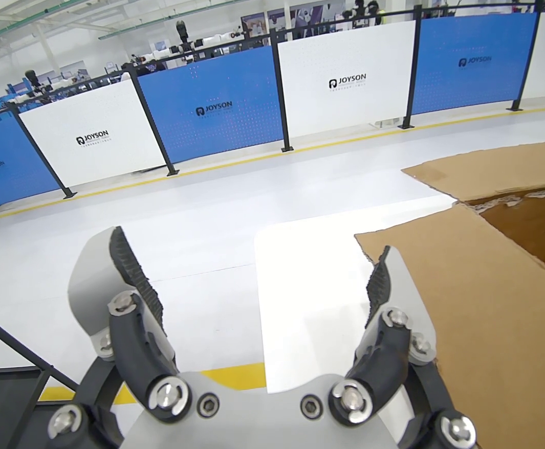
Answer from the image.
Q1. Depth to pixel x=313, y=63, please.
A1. ~2.50 m

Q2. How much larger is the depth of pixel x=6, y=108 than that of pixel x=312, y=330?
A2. ~1.98 m

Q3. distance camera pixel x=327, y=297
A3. ~0.38 m

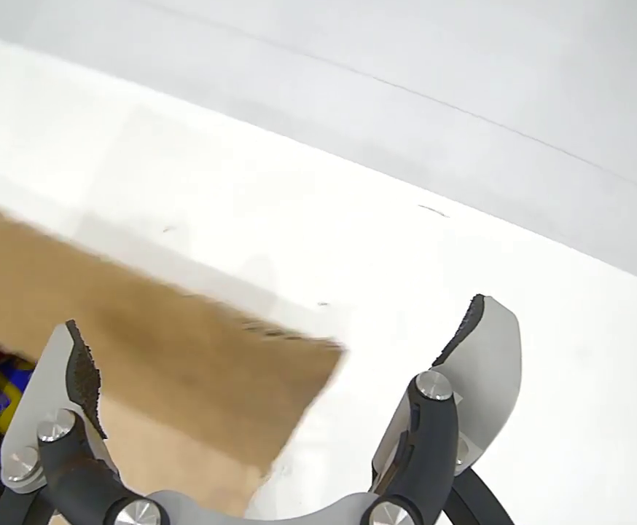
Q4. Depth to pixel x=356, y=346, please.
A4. ~0.35 m

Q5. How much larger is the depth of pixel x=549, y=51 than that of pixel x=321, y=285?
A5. ~0.86 m

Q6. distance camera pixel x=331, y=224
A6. ~0.36 m

